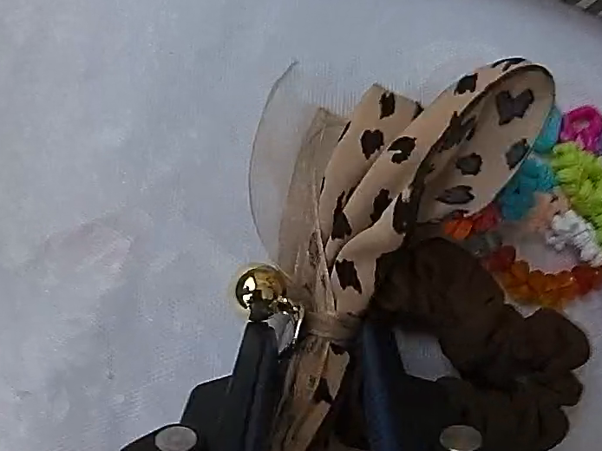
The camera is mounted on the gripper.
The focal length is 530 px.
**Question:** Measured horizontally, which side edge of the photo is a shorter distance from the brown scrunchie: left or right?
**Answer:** right

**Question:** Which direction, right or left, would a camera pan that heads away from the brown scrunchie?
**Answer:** left

